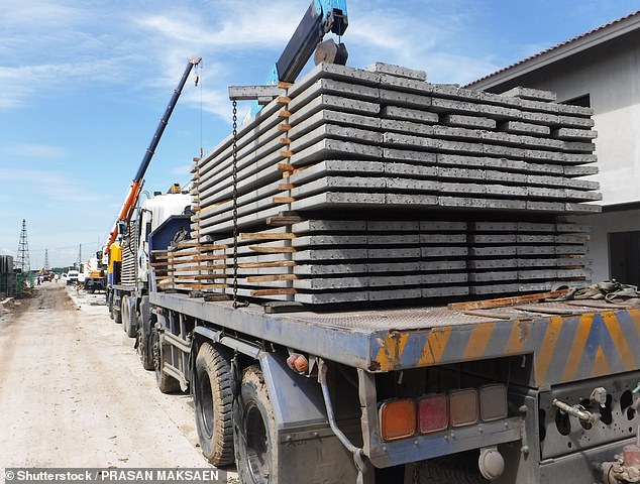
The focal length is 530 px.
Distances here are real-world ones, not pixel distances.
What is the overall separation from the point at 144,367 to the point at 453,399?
852 centimetres

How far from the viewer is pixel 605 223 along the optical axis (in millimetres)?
9820

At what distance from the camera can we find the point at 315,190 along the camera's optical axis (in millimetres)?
3455

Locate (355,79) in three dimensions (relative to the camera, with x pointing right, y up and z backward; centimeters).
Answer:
(24, 108, -350)

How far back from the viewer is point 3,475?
475 cm

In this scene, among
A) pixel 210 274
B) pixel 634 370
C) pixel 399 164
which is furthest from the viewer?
pixel 210 274

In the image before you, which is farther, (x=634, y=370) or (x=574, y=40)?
(x=574, y=40)

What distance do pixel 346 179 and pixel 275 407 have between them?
4.84 feet

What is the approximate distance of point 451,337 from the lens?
2.48 meters

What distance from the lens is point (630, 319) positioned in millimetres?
3041

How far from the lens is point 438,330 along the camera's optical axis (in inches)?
96.3

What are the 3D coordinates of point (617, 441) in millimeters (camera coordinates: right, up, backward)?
(1663, -1115, -2943)

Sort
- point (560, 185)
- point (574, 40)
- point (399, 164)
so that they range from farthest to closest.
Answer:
point (574, 40), point (560, 185), point (399, 164)

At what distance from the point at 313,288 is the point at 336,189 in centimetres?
68

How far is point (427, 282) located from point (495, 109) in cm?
144

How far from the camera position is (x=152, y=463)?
197 inches

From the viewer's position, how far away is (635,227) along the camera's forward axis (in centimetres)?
933

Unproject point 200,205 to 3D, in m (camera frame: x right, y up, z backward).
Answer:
(-1.44, 0.44, -6.34)

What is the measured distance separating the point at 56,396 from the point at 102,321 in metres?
13.1

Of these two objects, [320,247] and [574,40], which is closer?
[320,247]

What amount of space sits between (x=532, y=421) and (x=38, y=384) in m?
8.38

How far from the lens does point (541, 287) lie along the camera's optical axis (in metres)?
4.34

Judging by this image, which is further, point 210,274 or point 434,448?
point 210,274
